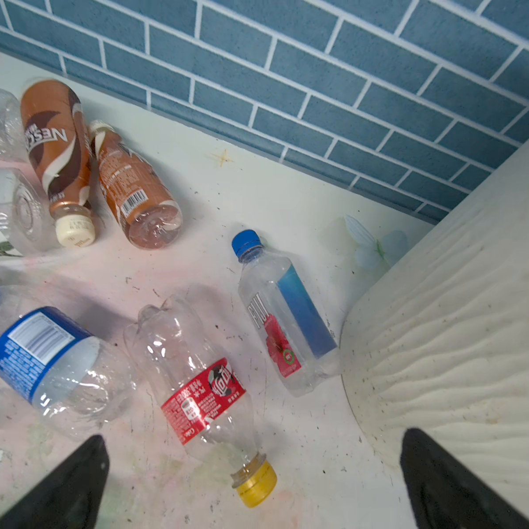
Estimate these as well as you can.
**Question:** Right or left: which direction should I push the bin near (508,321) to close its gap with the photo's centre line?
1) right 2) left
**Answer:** 2

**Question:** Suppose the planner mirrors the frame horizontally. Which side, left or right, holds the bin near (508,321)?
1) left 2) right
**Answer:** 1

